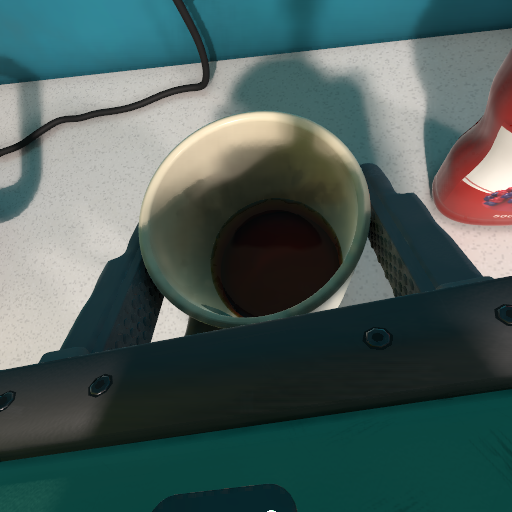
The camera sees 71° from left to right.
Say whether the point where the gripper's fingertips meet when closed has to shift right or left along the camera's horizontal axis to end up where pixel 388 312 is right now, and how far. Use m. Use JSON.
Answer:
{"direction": "right", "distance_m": 0.022}

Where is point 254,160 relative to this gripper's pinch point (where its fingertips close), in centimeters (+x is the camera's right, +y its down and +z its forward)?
(-0.1, -2.3, 0.4)

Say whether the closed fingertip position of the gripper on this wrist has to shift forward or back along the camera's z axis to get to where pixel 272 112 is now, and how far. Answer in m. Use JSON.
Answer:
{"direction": "back", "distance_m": 0.024}

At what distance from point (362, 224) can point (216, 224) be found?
0.092 meters

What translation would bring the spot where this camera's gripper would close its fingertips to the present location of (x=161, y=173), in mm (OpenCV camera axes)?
(-36, -11, -21)

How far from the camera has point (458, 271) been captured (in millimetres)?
82

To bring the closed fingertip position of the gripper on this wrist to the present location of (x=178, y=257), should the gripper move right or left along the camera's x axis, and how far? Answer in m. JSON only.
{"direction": "left", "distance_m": 0.033}

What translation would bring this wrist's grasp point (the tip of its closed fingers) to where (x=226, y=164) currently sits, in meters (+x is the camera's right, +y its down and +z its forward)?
(-0.013, -0.020, 0.002)

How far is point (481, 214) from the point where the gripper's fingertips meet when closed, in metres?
0.156

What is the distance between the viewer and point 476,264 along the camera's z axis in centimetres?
23.6

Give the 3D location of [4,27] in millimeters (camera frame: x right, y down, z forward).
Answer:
(-217, -197, 306)

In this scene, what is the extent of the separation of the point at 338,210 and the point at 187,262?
7.0 centimetres

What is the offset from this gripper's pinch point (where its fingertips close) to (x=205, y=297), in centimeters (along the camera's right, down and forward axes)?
(-2.3, 3.7, 0.4)

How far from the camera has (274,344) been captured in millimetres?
63

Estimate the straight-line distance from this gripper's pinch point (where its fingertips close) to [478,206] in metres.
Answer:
0.147

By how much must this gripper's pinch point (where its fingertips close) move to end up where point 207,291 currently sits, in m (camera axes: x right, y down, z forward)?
(-0.024, 0.036, 0.016)

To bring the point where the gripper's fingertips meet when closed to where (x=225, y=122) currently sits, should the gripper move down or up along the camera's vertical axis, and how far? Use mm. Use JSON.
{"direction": "up", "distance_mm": 30}

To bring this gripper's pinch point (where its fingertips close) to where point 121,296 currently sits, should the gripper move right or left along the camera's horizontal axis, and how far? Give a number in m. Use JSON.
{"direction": "left", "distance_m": 0.042}

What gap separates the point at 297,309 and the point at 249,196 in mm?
92

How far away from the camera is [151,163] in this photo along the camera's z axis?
309 mm
